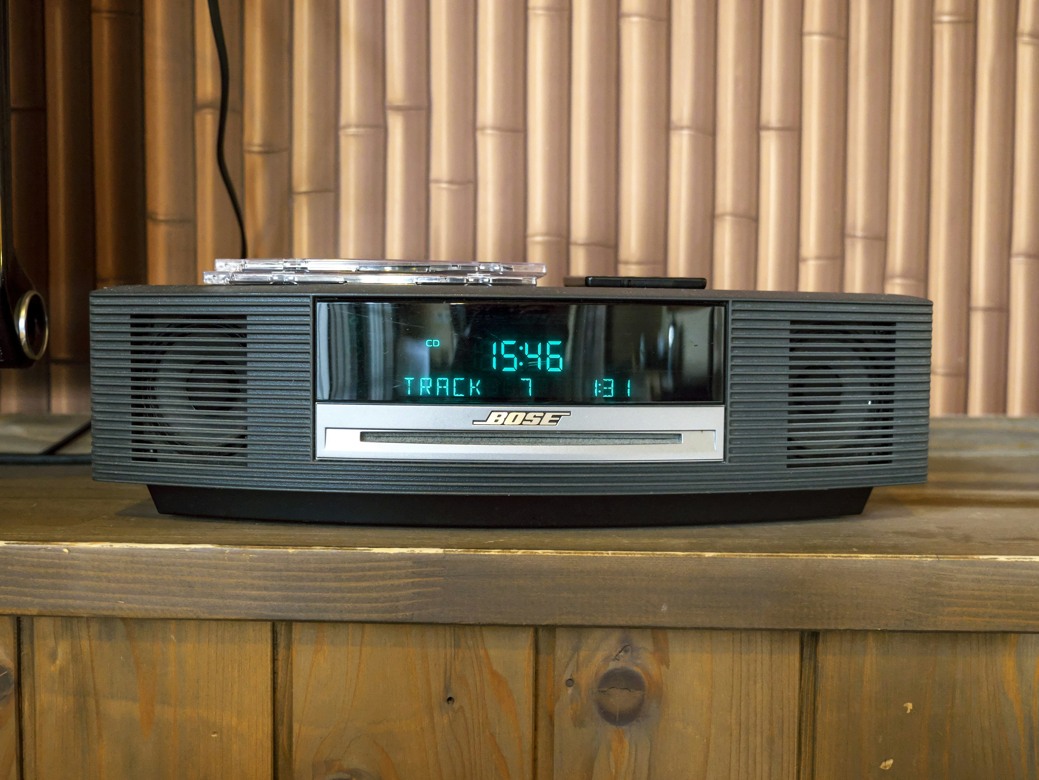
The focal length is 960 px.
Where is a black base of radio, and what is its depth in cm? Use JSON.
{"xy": [512, 506], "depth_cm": 40.5}
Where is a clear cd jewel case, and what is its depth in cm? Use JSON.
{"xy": [371, 272], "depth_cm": 41.2}
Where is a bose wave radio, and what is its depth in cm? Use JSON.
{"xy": [508, 401], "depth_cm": 40.0}
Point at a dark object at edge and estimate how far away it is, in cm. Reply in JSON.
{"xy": [639, 282], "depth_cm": 42.0}
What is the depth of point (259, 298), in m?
0.39
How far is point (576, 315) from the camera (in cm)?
40.0
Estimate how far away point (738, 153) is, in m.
0.61
